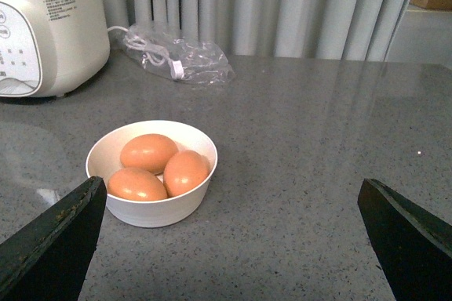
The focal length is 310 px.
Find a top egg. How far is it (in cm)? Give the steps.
Position in the image: (149, 151)
Edges: (124, 146), (170, 157)
Size in pixels = sqrt((170 - 124)^2 + (157 - 146)^2) = 47 px
Physical size ≈ 4.9 cm
Distance = focal length * physical size / size in pixels = 310 * 4.9 / 47 = 32.3 cm
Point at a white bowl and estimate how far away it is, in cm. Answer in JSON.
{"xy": [156, 214], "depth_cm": 25.1}
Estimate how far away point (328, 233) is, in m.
0.271
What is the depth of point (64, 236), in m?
0.076
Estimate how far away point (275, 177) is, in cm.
33.4
